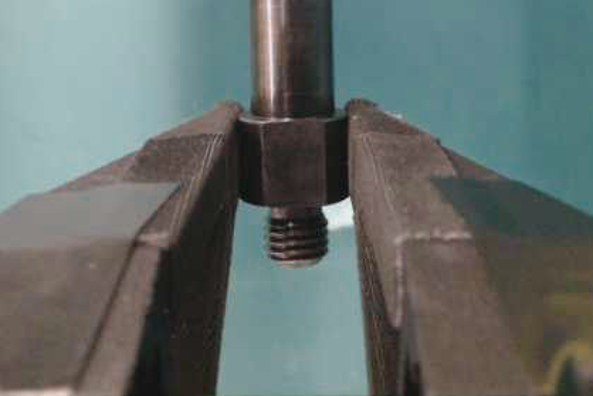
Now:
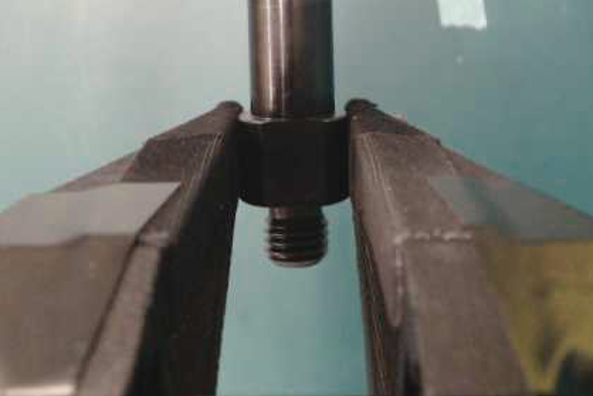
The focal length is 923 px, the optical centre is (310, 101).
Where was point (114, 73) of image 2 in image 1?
out of view
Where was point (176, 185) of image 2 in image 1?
on the gripper
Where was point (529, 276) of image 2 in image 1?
on the gripper
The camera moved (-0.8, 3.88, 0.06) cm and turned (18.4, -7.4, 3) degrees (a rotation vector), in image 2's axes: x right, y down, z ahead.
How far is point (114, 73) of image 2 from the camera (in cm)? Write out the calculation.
In image 1: out of view, so can't triangulate
Depth ~ 25.3 cm
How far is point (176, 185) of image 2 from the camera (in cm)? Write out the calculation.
In image 1: it moves with the camera, so can't triangulate
Depth ~ 10.3 cm
